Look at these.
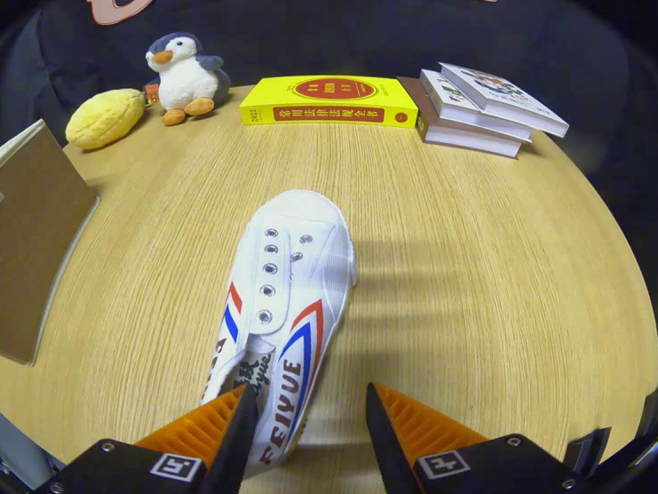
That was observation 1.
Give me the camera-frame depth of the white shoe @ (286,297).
Approximately 169 mm.
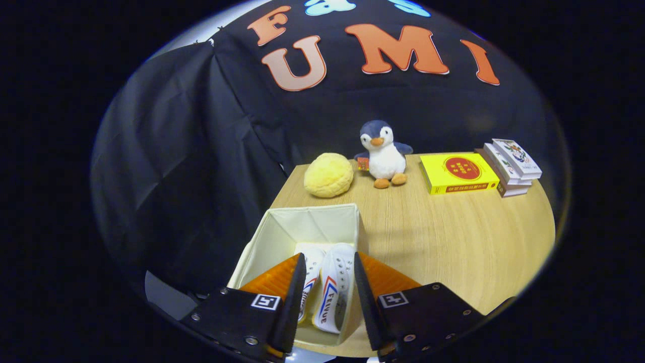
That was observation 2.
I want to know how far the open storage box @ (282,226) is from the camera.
Approximately 365 mm.
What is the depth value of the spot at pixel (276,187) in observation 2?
Approximately 1120 mm.
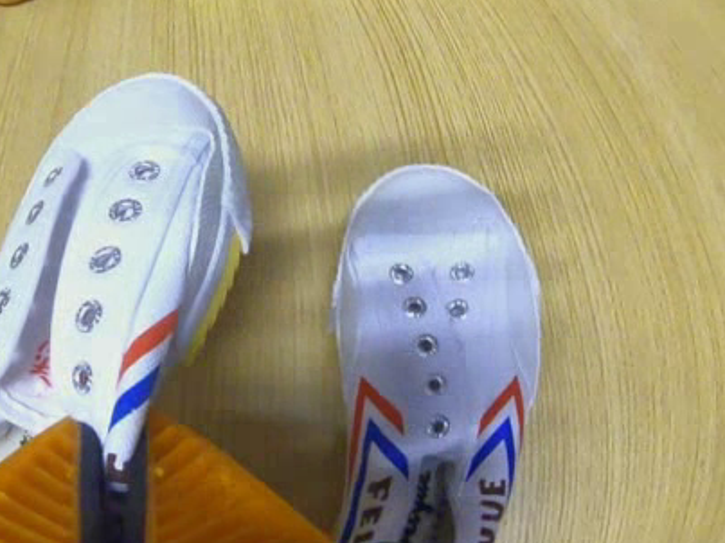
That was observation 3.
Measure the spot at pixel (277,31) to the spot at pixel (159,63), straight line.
Approximately 82 mm.
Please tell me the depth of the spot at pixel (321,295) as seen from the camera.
Approximately 283 mm.
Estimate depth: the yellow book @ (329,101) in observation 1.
Approximately 369 mm.
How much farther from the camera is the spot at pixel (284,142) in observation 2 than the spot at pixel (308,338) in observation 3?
721 mm.
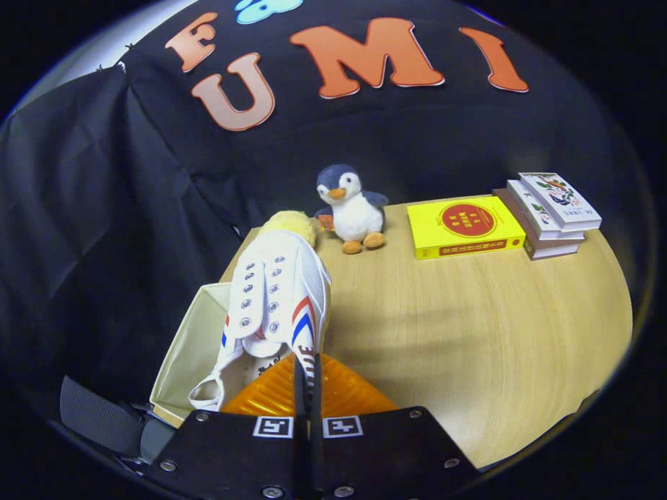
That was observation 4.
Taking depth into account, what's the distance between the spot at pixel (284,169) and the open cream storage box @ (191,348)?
Approximately 746 mm.
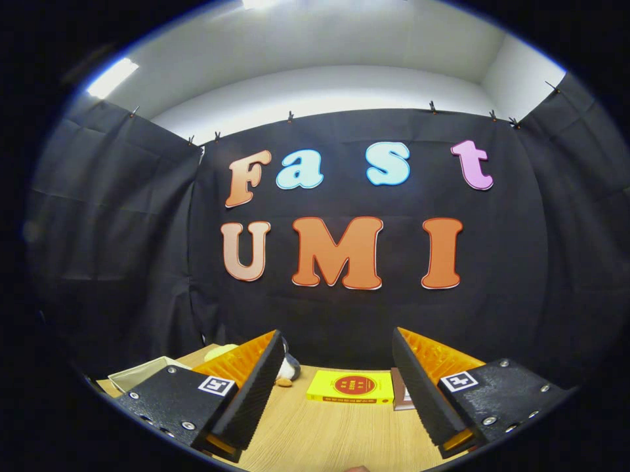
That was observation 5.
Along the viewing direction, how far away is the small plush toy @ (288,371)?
Approximately 563 mm.
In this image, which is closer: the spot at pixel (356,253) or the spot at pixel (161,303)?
The spot at pixel (356,253).
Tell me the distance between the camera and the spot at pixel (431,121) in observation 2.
Approximately 540 mm.
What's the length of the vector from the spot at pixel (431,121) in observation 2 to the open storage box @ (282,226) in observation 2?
Approximately 708 mm.
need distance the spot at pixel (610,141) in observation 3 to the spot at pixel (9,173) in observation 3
Approximately 360 mm.
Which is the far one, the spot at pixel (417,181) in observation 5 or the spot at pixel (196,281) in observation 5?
The spot at pixel (196,281) in observation 5.
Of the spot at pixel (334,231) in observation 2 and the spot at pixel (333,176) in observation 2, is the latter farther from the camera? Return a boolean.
True
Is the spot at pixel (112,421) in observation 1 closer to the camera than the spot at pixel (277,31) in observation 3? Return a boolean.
True
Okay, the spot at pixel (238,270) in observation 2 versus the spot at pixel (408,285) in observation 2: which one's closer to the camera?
The spot at pixel (408,285) in observation 2.
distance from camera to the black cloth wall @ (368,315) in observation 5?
Approximately 759 mm.
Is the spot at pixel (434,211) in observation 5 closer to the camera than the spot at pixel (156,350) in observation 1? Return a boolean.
False
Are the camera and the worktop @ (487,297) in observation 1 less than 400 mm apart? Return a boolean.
True
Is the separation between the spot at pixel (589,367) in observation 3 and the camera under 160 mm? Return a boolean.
False
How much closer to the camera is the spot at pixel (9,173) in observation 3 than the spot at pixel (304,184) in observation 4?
551 mm.
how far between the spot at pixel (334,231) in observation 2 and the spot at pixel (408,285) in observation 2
Approximately 264 mm.
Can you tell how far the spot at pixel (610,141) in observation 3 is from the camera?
Approximately 311 mm.
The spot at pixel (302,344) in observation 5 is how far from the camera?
Approximately 840 mm.
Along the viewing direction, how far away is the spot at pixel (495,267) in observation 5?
Approximately 608 mm.
